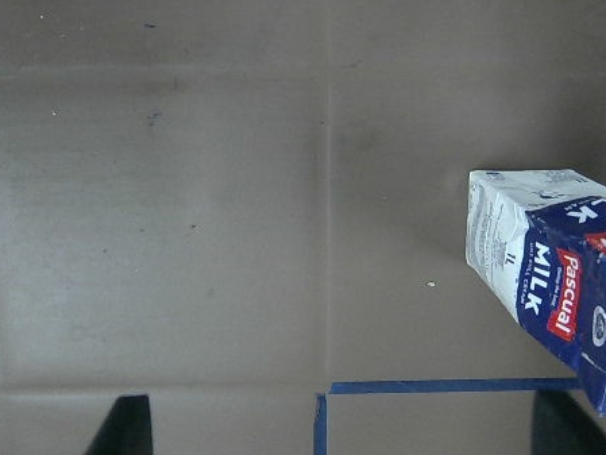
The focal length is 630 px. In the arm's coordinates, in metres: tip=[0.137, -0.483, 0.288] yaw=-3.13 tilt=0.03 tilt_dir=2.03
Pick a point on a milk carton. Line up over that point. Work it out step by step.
Milk carton: pixel (593, 282)
Where the gripper would land: (305, 210)
Offset right in the picture ≈ 0.125 m
Offset up in the picture ≈ -0.007 m
Picture right, in the arm's axes = (cos(yaw), sin(yaw)) = (cos(-3.13), sin(-3.13)) = (-1.000, -0.012)
Picture up, in the arm's axes = (-sin(yaw), cos(yaw)) = (0.012, -1.000)
Move = offset right × picture right + offset up × picture up = 0.125 × (-1.000, -0.012) + (-0.007) × (0.012, -1.000) = (-0.125, 0.005) m
New position = tip + move = (0.137, -0.483) + (-0.125, 0.005) = (0.012, -0.478) m
Length of the move = √((-0.125)² + 0.005²) = 0.125 m
Lined up to begin with (within 0.02 m)? 0.125 ≥ 0.02, so no
